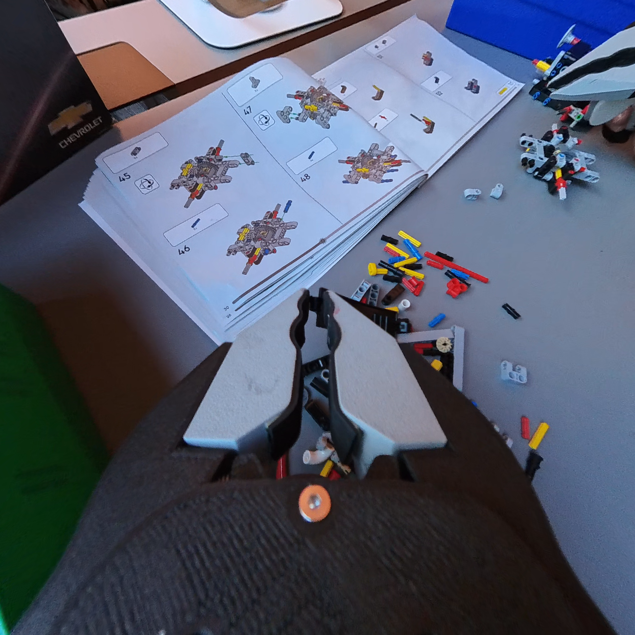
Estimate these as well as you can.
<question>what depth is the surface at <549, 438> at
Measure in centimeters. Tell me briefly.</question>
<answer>Roughly 20.5 cm from the viewpoint.</answer>
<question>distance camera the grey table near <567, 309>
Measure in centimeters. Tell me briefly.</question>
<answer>Maybe 25.1 cm.</answer>
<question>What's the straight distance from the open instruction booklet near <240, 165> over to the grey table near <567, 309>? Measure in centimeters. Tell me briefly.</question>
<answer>About 33.8 cm apart.</answer>
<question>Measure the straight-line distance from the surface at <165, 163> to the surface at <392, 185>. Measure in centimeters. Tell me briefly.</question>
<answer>Looks like 21.3 cm.</answer>
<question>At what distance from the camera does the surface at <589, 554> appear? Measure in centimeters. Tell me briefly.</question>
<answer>18.0 cm or so.</answer>
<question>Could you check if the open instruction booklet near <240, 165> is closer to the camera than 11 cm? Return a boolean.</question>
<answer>false</answer>
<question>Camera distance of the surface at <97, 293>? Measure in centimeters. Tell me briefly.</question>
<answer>The depth is 20.2 cm.</answer>
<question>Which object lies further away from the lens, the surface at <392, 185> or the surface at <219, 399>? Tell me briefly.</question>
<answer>It would be the surface at <392, 185>.</answer>
